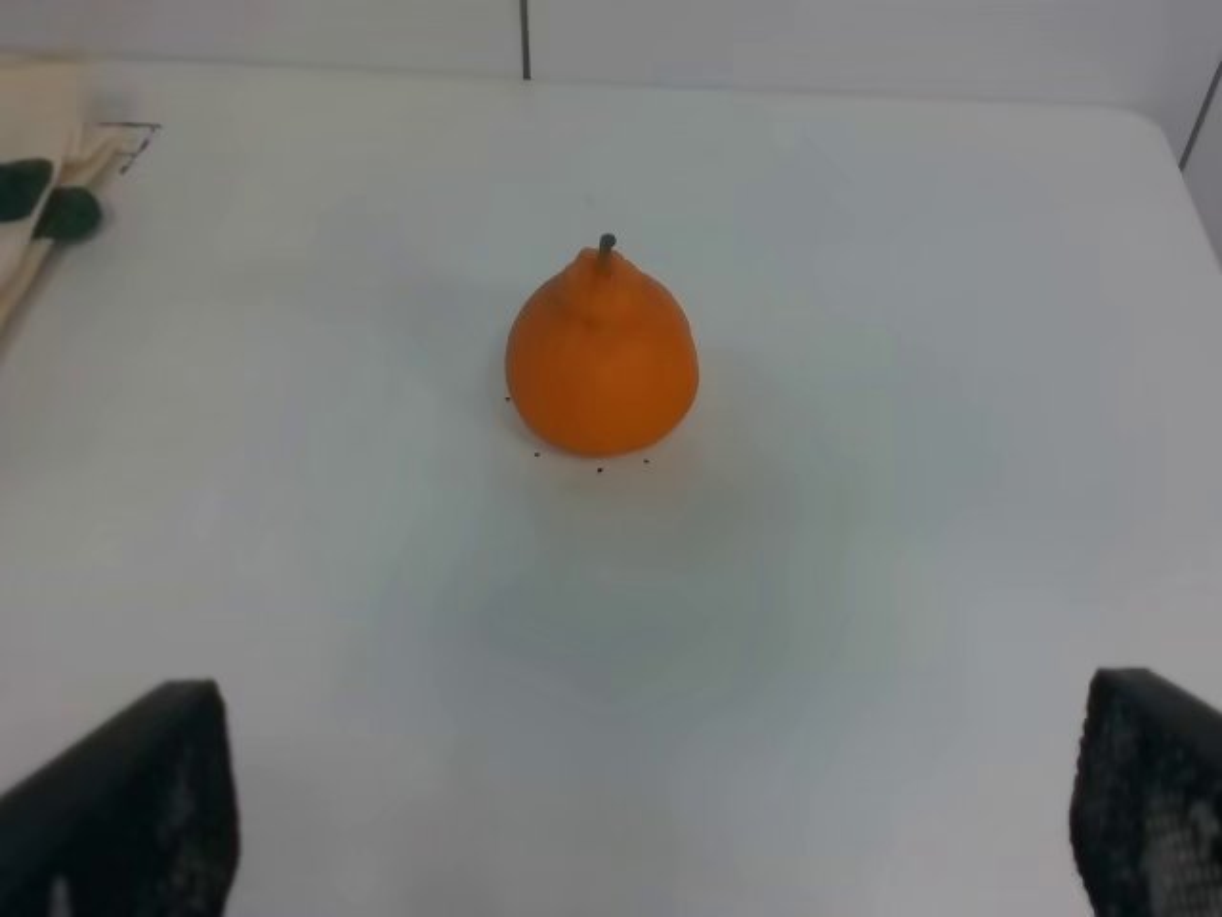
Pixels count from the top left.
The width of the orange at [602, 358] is 3.1in.
